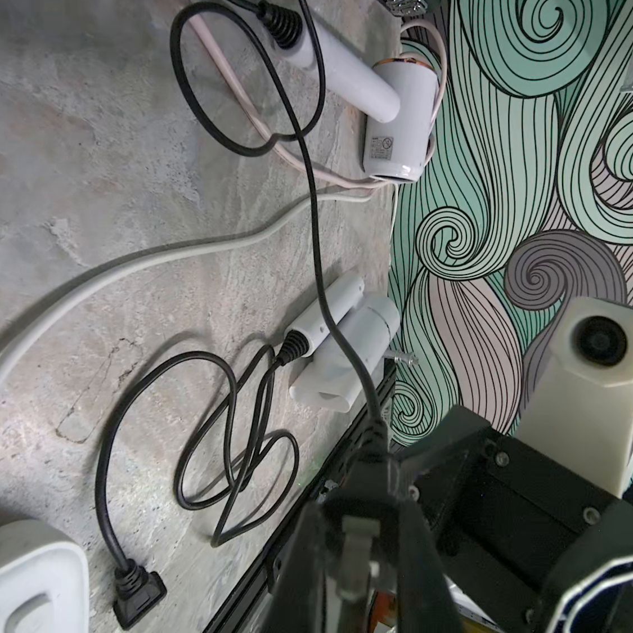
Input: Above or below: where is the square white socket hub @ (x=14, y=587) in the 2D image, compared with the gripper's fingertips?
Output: below
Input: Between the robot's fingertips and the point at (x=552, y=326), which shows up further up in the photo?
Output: the point at (x=552, y=326)
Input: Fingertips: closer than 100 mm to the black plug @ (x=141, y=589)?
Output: no
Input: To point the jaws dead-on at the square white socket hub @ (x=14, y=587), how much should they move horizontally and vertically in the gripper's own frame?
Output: 143 mm to the left, 80 mm down
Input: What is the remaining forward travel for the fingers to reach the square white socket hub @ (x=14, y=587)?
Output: ~27 mm
